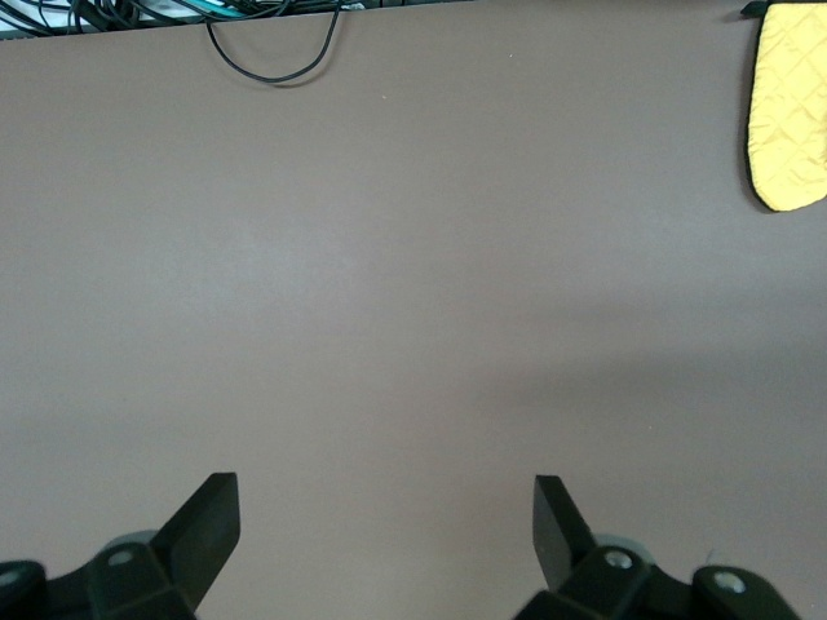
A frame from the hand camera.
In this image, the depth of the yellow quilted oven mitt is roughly 57 cm.
